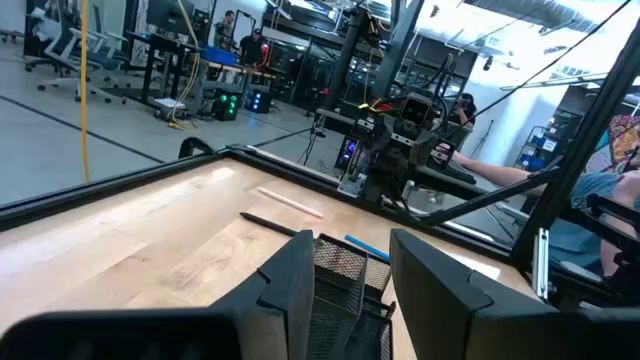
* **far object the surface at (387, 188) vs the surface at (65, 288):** the surface at (387, 188)
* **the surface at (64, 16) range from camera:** 139.2 inches
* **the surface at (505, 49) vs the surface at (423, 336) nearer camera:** the surface at (423, 336)
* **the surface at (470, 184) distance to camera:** 47.2 inches
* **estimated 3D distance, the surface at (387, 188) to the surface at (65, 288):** 24.5 inches
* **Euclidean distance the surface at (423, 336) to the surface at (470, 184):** 48.7 inches
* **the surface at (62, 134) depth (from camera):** 105.2 inches
